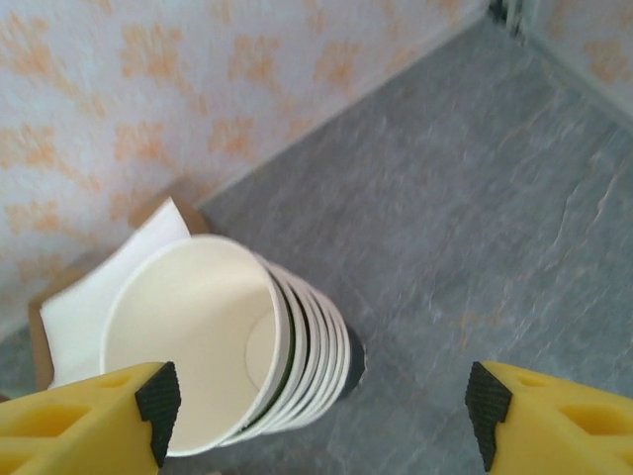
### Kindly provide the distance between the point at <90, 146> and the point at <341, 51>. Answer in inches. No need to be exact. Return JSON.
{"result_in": 11}

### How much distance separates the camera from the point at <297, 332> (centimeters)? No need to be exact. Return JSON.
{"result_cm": 17}

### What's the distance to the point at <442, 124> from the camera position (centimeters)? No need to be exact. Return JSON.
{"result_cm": 39}

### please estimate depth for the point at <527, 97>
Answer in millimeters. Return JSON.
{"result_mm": 368}

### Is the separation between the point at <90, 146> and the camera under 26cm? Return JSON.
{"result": false}

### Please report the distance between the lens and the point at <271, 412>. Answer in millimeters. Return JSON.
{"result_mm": 155}

